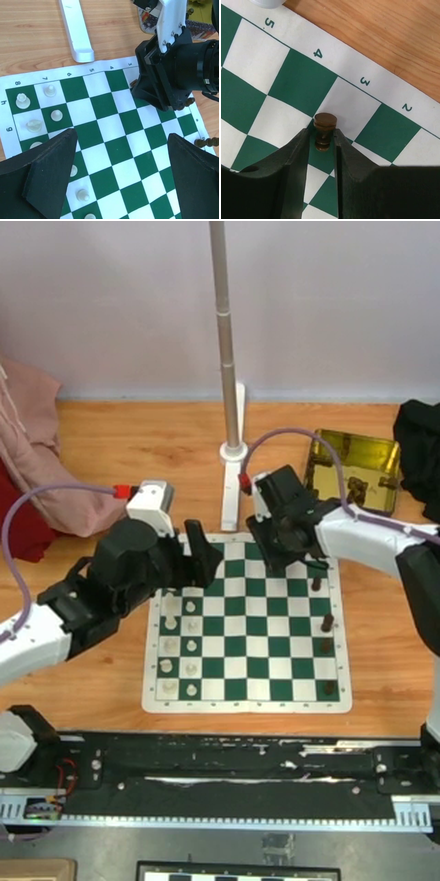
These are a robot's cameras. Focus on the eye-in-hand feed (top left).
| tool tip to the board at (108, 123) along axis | 105 millimeters |
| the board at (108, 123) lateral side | left |
